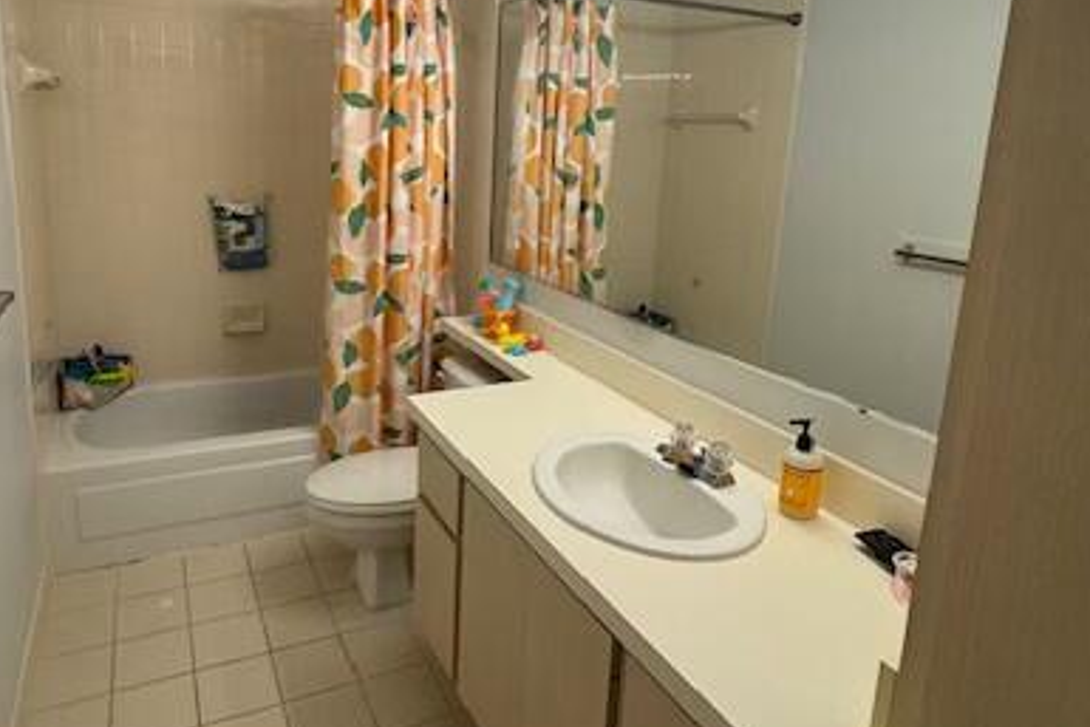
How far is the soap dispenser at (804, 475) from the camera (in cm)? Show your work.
Endpoints: (809, 416), (796, 521)
Actual size ~ 18.3 cm
Size in the image = sqrt((809 - 796)**2 + (521 - 416)**2) = 106 px
Focal length ~ 720 px
Depth = focal length * actual size / size in the image = 720 * 18.3 / 106 = 124.3 cm
